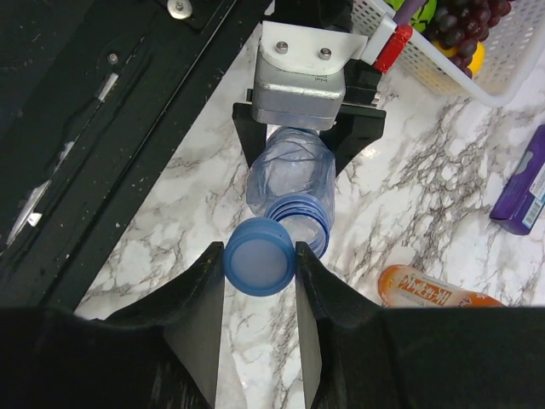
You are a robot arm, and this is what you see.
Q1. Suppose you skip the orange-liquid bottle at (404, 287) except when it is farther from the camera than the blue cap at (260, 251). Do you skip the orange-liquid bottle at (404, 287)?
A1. no

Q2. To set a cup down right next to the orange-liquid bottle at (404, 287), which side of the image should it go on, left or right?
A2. right

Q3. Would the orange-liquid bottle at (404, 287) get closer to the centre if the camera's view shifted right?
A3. yes

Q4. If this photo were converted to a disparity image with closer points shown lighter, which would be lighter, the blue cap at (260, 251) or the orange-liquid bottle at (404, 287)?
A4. the blue cap

